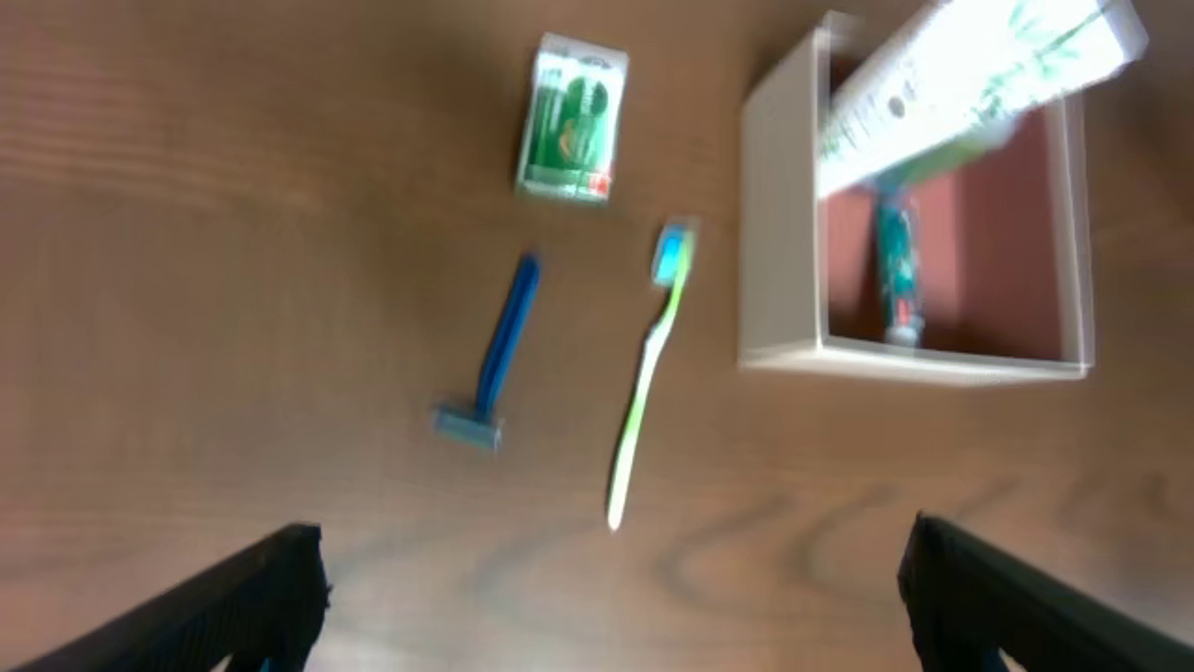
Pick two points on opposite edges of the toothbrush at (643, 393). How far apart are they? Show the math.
Real span ≈ 20.1 cm
Edge pixels: (613, 528), (681, 224)
Span in the image = √((681 − 613)² + (528 − 224)²) = 312 px
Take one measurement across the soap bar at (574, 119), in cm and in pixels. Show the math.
Real span ≈ 5.5 cm
Edge pixels: (528, 112), (617, 126)
Span in the image = √((617 − 528)² + (126 − 112)²) = 90 px
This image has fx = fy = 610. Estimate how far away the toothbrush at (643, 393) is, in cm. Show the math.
Depth = focal length × real span ÷ span in the image = 610 × 20.1 ÷ 312 = 39.3 cm
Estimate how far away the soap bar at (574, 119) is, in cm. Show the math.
Depth = focal length × real span ÷ span in the image = 610 × 5.5 ÷ 90 = 37.3 cm
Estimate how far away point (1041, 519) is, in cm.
45.6
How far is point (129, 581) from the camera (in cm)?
30.2
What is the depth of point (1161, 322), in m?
0.519
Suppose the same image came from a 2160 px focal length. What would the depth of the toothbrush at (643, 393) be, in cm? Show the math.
Depth = focal length × real span ÷ span in the image = 2160 × 20.1 ÷ 312 = 139.2 cm
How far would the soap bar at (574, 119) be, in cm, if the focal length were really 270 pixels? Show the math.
Depth = focal length × real span ÷ span in the image = 270 × 5.5 ÷ 90 = 16.5 cm
